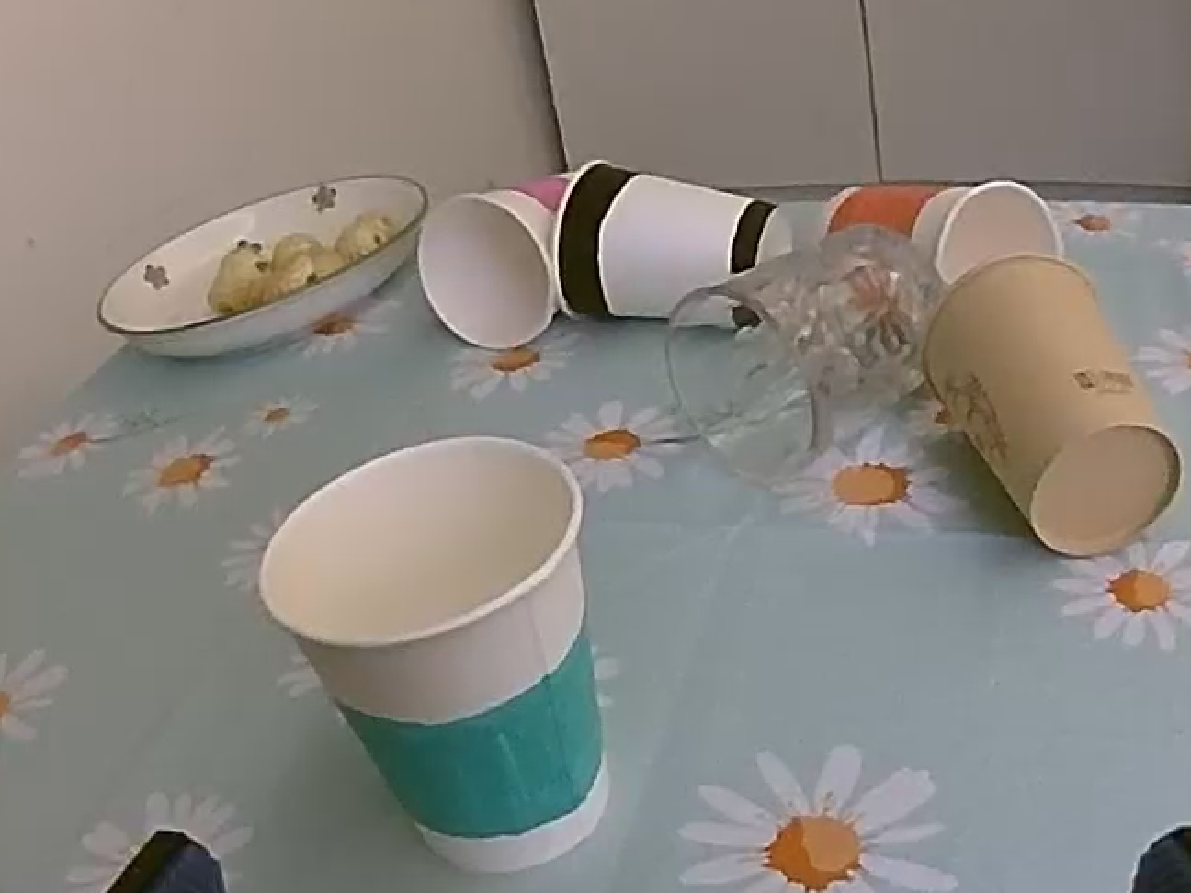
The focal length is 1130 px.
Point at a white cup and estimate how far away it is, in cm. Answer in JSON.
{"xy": [423, 579], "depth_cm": 27.2}
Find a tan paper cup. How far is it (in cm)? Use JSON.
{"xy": [1035, 381], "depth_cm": 32.6}
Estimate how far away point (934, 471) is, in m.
0.392
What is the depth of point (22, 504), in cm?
49.1
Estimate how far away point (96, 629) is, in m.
0.395
